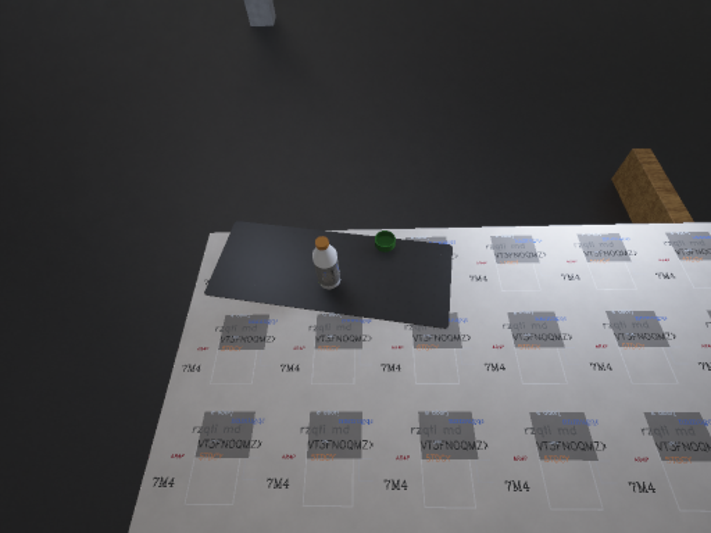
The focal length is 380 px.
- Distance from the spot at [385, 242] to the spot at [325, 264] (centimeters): 23
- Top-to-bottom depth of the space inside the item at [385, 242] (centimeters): 2
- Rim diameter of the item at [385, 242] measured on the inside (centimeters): 5
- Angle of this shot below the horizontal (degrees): 57
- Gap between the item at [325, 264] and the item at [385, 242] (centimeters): 13
